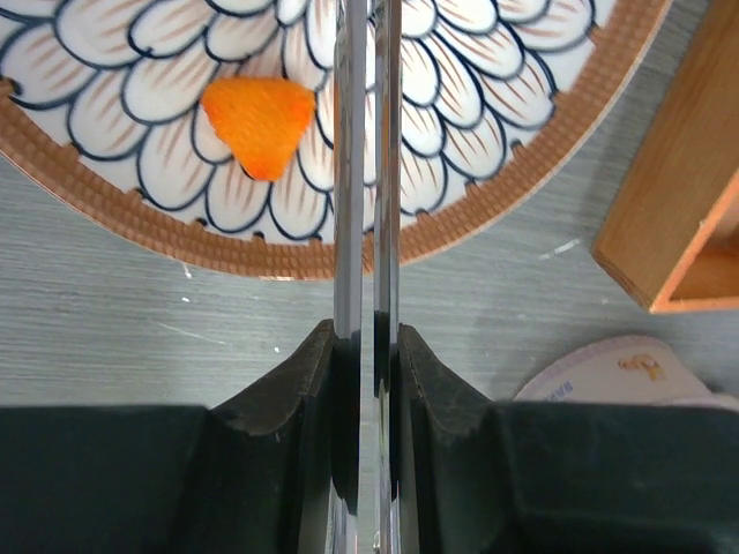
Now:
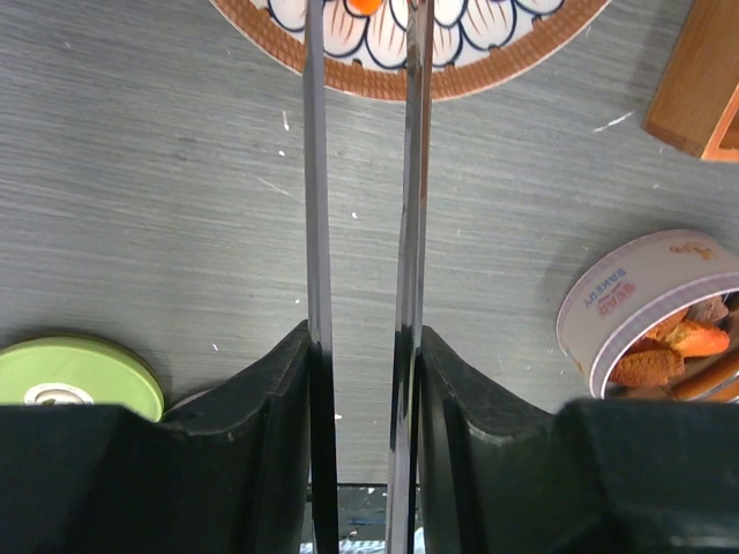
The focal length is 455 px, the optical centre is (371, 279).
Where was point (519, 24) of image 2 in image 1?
[450, 187]
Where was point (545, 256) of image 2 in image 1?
[490, 369]
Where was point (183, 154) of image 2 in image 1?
[64, 307]
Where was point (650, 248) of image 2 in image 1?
[597, 361]
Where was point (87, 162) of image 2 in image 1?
out of view
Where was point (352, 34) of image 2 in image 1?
[252, 202]
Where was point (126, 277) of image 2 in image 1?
hidden
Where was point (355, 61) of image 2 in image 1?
[255, 235]
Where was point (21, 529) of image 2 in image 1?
on the gripper
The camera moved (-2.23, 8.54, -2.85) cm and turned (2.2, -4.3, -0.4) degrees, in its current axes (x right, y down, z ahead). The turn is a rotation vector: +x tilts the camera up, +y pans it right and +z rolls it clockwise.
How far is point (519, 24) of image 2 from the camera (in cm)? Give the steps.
Match in image 1: (450, 187)
Lens distortion: small
Without the rotation = (450, 187) rotated by (-2.2, 4.3, 0.4) degrees = (486, 204)
Shift in y = 204 - 24 = 180 px
Pixels from centre = 204 - 279 = -75 px
Depth = (focal length * move down - pixels from centre * move ahead) / shift = (455 * 8.54 - (-75) * (-2.85)) / 180 = (3885.7 - 213.75) / 180 = 3671.95 / 180 = 20.4 cm
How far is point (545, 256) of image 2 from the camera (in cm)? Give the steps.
Match in image 1: (490, 369)
Lens distortion: small
Without the rotation = (490, 369) rotated by (-2.2, 4.3, 0.4) degrees = (528, 391)
Shift in y = 391 - 256 = 135 px
Pixels from centre = 391 - 279 = 112 px
Depth = (focal length * move down - pixels from centre * move ahead) / shift = (455 * 8.54 - 112 * (-2.85)) / 135 = (3885.7 - (-319.2)) / 135 = 4204.9 / 135 = 31.1 cm
